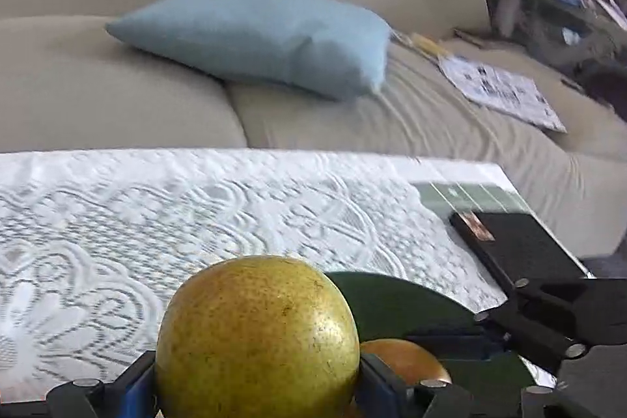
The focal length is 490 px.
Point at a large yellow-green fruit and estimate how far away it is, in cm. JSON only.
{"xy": [259, 341], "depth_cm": 11.8}
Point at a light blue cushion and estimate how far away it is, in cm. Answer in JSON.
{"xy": [237, 32], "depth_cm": 70.0}
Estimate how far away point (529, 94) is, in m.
1.026
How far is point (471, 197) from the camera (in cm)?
60.7
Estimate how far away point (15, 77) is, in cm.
63.5
